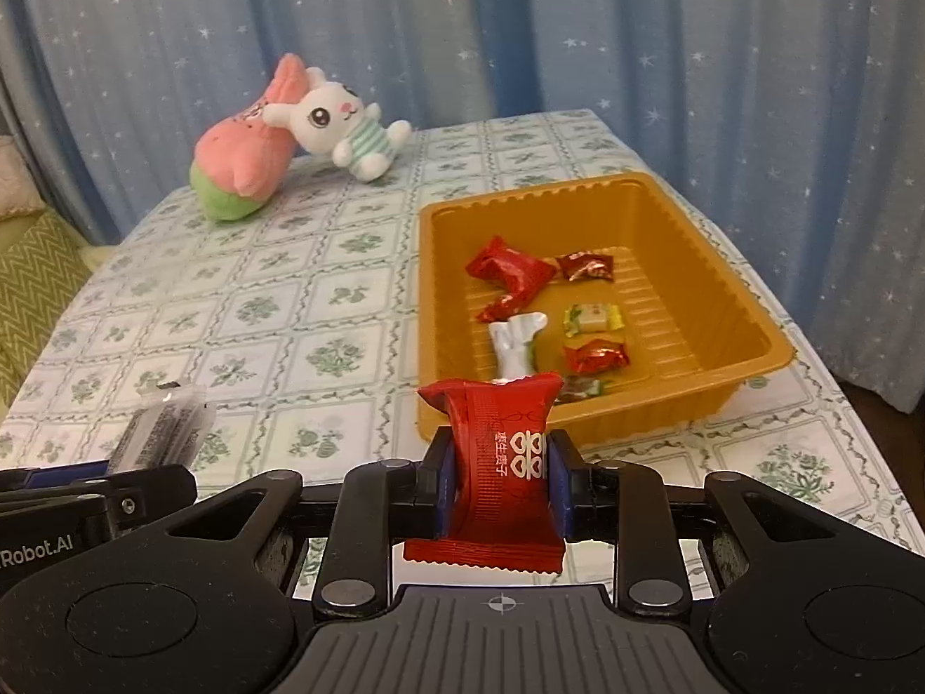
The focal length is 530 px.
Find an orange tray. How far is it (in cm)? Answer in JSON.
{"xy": [695, 335], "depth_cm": 36.5}
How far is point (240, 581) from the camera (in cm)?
5.5
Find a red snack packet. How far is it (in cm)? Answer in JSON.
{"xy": [500, 516], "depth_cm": 12.5}
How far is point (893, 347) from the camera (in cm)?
104.6
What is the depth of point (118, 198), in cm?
118.6
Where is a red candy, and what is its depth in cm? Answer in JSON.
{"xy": [601, 354], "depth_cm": 35.5}
